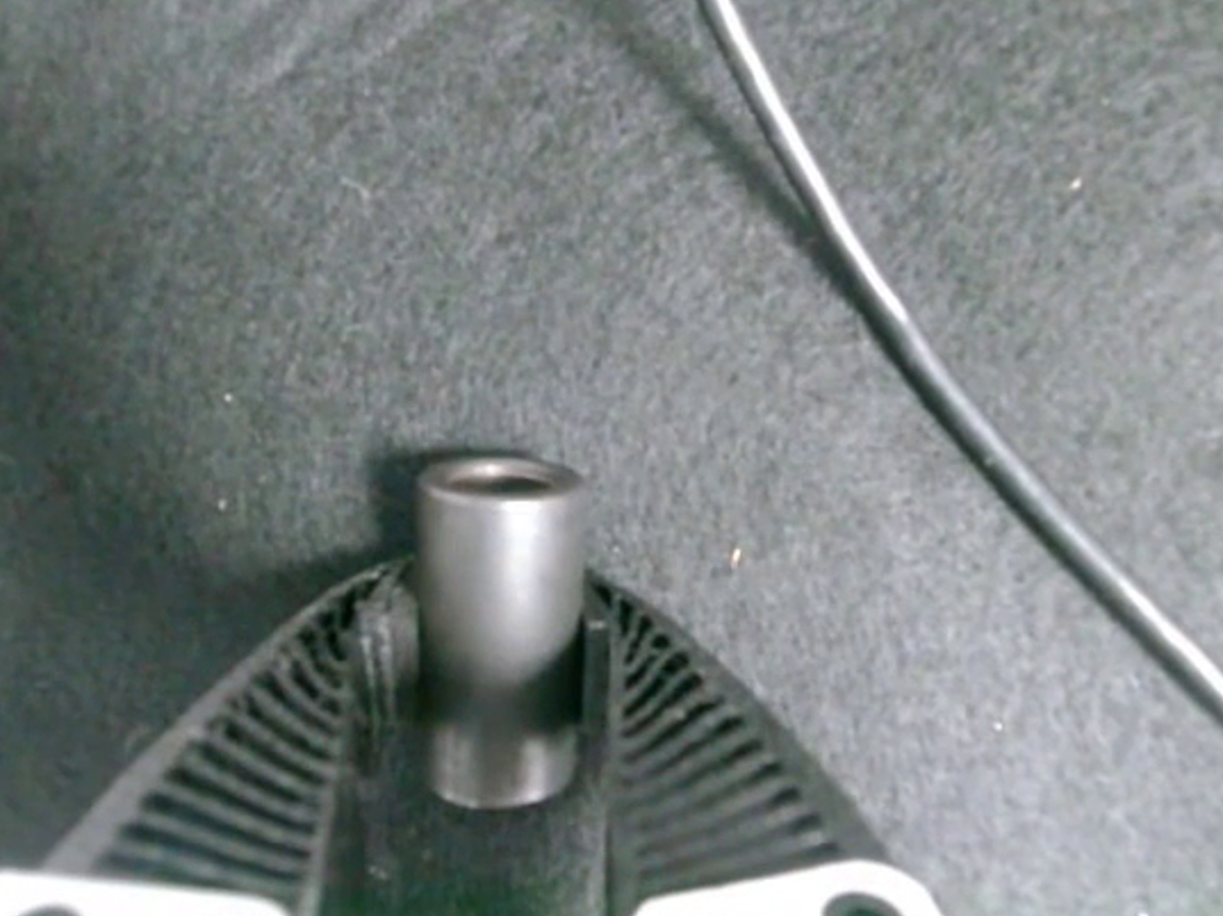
Input: Looking at the dark grey metal sleeve @ x=499, y=520, how wide is it? Use a full sentence.
Output: The real width of the dark grey metal sleeve @ x=499, y=520 is roughly 1.7cm.
Input: Give me the longest visible dimension of the dark grey metal sleeve @ x=499, y=520. Use a full sentence.
Output: The estimated length of the dark grey metal sleeve @ x=499, y=520 is 3.9cm.
Input: Need depth of the dark grey metal sleeve @ x=499, y=520 from the camera. Use a full sentence.
Output: The estimated depth of the dark grey metal sleeve @ x=499, y=520 from the camera is 11.0cm.
